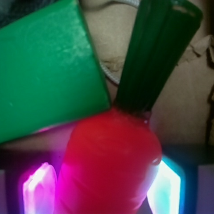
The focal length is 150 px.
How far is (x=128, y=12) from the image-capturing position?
6.5 cm

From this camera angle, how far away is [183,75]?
0.231ft

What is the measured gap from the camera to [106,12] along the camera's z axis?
64mm

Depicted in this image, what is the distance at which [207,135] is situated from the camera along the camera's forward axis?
0.246ft

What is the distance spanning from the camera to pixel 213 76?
0.232 feet

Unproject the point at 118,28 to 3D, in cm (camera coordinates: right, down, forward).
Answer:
(0.5, -3.5, 6.5)

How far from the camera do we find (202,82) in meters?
0.071

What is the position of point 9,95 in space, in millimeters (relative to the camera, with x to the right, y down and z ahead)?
(-37, -5, 52)

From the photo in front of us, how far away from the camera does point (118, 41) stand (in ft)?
0.217

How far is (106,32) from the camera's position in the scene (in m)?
0.065

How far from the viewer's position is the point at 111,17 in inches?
2.55

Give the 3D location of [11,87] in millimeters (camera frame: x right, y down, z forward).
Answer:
(-36, -8, 51)
